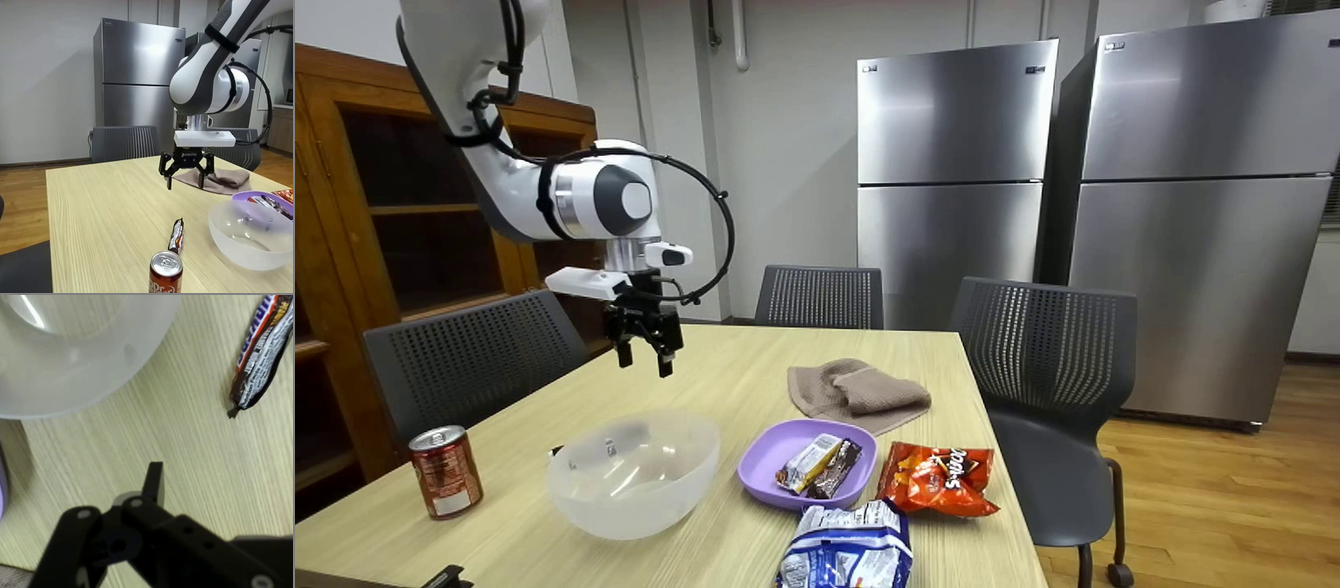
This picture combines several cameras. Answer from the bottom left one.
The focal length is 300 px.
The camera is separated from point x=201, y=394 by 26.1 cm.
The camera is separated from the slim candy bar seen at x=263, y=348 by 21.7 cm.
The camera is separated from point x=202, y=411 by 26.6 cm.
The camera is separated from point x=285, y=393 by 25.2 cm.
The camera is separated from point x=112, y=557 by 10.3 cm.
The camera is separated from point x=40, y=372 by 26.8 cm.
